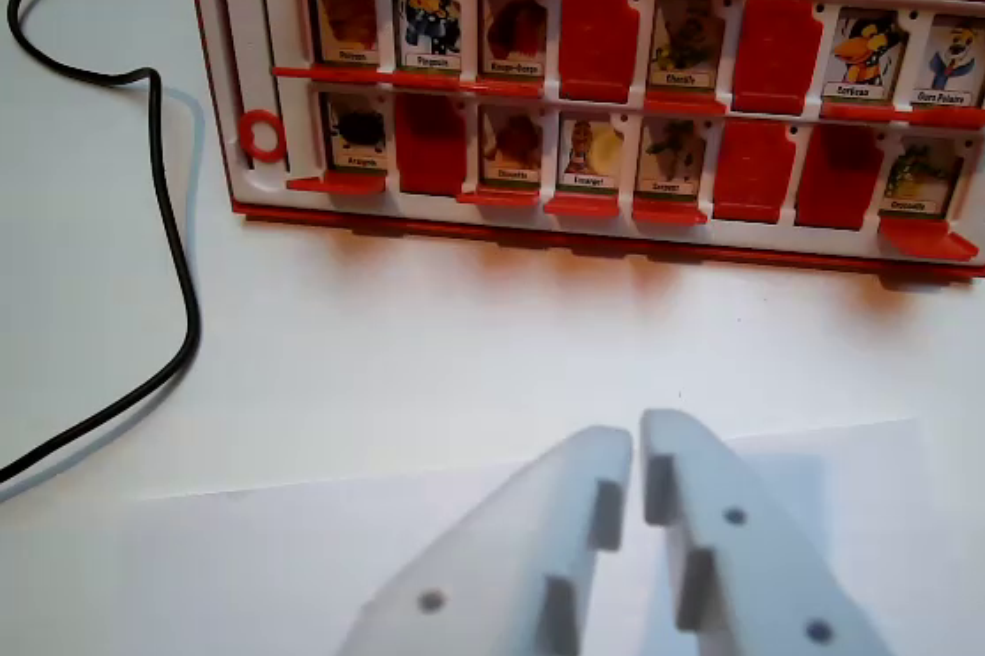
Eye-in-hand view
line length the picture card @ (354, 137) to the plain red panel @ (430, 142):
1.2 inches
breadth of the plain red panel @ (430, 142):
1.1 inches
